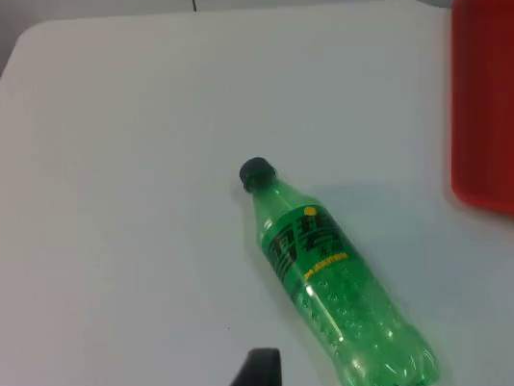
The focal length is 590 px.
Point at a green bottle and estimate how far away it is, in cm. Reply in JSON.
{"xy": [385, 364], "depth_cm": 37.7}
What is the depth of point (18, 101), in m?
0.63
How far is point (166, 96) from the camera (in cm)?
62.9
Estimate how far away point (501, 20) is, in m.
0.69
